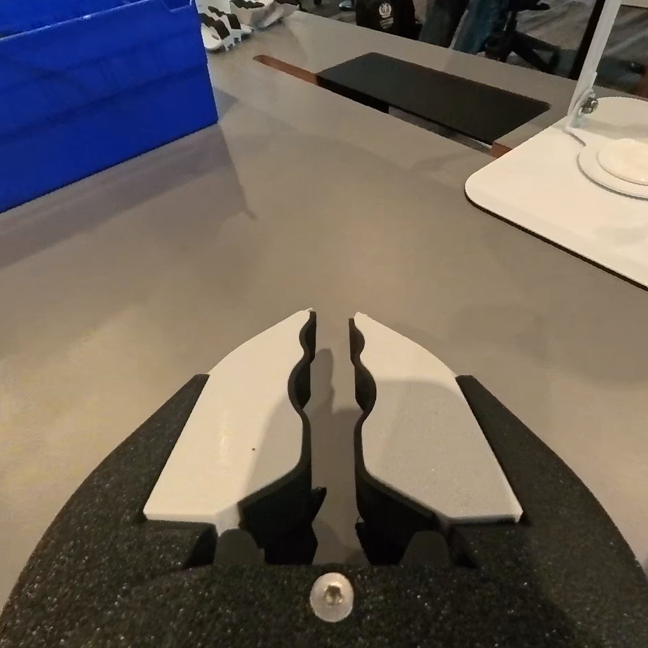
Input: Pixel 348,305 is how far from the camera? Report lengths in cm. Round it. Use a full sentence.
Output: From the viewpoint of this photo, pixel 348,305 is 22 centimetres away.
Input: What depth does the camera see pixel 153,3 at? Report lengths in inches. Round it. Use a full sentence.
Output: The range from the camera to pixel 153,3 is 12 inches.
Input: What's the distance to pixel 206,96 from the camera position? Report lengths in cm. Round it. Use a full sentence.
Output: Looking through the camera, pixel 206,96 is about 38 centimetres away.
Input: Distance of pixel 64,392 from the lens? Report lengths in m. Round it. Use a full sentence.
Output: Along the camera's viewing axis, pixel 64,392 is 0.20 metres out.
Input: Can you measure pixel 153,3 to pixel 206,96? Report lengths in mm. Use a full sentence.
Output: The distance separating pixel 153,3 and pixel 206,96 is roughly 77 millimetres.
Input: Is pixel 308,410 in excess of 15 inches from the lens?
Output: nope
